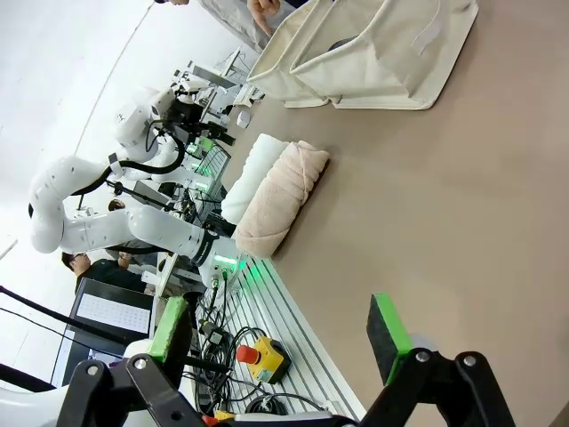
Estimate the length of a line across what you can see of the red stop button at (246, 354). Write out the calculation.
Actual size ≈ 4.9 cm
Edge pixels: (237, 351), (259, 359)
Size in the image = √((259 − 237)² + (359 − 351)²) = 23 px
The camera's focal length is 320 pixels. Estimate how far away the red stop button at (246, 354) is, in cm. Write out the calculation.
Depth = focal length × actual size / size in the image = 320 × 4.9 / 23 = 68.2 cm
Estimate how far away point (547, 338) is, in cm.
16.9
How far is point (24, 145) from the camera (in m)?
3.98
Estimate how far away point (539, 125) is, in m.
0.23
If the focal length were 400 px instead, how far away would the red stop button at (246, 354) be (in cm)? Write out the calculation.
Depth = focal length × actual size / size in the image = 400 × 4.9 / 23 = 85.2 cm
